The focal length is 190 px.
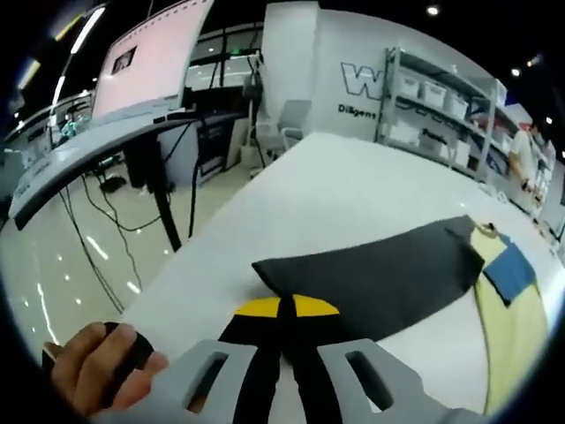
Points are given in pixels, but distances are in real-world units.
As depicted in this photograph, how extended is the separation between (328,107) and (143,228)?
8.665 ft

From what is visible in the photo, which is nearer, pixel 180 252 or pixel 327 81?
pixel 180 252

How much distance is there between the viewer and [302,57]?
174.5 cm

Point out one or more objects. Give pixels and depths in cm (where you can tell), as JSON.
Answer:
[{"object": "monitor", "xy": [146, 57]}, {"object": "white table", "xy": [335, 185], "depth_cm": 35.3}, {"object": "dark grey sleeve", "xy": [379, 278], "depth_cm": 16.8}]

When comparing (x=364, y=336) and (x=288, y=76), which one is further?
(x=288, y=76)

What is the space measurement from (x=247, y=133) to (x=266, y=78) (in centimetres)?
80.4

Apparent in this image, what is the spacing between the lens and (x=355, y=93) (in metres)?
2.03

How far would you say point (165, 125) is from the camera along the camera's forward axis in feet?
0.60

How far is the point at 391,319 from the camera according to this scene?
128 mm

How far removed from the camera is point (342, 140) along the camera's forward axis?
0.81 metres

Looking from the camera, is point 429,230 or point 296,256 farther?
point 429,230

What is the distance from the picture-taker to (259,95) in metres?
2.01

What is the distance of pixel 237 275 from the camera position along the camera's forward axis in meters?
0.17

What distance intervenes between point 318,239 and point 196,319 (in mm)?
156

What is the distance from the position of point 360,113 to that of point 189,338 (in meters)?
2.72

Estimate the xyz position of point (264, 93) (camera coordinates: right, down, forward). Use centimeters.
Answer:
(-27.8, -147.0, 198.8)

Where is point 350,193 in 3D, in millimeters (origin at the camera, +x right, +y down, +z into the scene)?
(115, -33, 329)

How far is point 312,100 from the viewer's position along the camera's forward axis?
2.23 metres
